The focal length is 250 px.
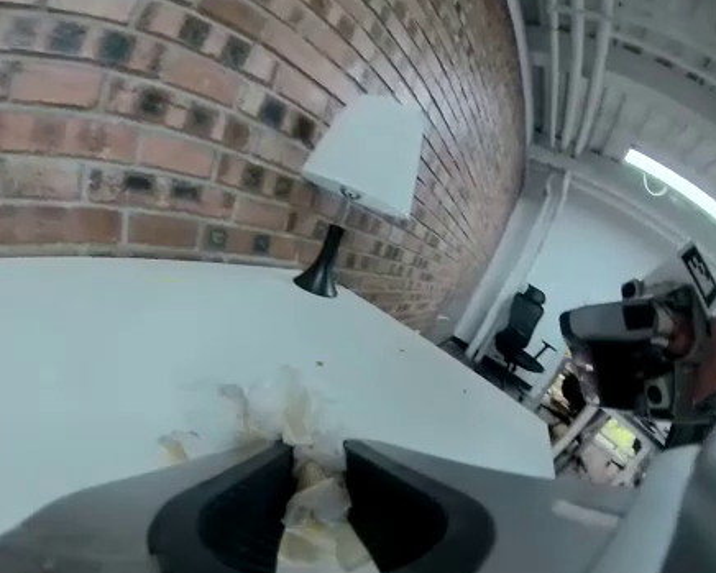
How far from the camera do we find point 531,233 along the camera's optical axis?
2.817m

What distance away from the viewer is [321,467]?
0.303 ft

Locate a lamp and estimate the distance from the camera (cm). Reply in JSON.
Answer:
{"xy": [358, 174], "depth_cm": 36.9}

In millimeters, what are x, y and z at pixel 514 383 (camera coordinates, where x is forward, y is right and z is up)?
(2814, 2008, -1145)

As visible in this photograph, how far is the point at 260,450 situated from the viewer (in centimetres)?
8.4

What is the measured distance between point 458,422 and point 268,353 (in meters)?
0.234

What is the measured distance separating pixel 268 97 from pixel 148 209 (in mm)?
271

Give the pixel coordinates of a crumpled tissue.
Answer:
(289,417)

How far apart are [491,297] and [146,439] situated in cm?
357.0

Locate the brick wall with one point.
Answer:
(105, 102)

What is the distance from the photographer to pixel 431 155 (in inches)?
33.66

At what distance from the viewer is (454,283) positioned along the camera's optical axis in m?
1.981

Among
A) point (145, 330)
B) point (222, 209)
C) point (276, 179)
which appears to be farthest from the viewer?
point (276, 179)

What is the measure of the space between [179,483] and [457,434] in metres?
0.275

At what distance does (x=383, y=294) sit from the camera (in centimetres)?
105.0

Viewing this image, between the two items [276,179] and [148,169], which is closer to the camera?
[148,169]

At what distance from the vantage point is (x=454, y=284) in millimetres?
2015

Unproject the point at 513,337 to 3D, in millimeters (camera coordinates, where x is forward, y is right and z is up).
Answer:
(2716, 1822, -545)

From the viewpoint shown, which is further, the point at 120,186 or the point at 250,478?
the point at 120,186

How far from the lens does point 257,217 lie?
1.472 ft
